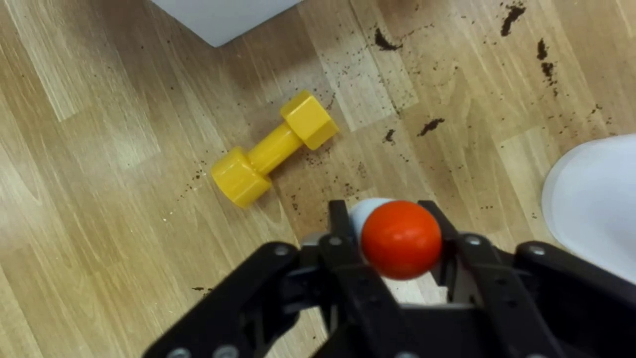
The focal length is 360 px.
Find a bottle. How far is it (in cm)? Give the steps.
Location: (401, 240)
Endpoints: (388, 198), (411, 279)
Size in pixels = sqrt((411 - 388)^2 + (279 - 198)^2) = 84 px
Physical size: about 3.2 cm
Distance = focal length * physical size / size in pixels = 360 * 3.2 / 84 = 13.7 cm
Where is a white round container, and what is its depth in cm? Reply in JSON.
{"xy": [596, 199], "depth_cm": 15.5}
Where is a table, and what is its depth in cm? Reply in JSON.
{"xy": [123, 249], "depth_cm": 22.8}
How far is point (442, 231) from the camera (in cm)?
13.9
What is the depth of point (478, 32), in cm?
19.6
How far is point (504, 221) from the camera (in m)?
0.204
